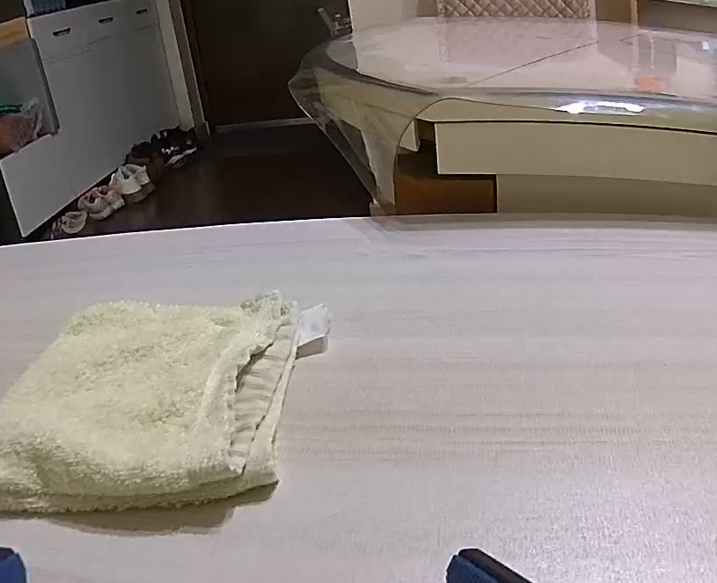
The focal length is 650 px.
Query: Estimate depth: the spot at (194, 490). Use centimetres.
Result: 22.9 centimetres
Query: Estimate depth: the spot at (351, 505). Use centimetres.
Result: 22.7 centimetres
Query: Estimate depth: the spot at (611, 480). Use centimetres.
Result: 22.7 centimetres
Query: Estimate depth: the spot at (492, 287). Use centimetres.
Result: 36.7 centimetres
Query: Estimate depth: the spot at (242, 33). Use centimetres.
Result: 325.5 centimetres
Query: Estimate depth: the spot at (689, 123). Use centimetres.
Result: 42.4 centimetres
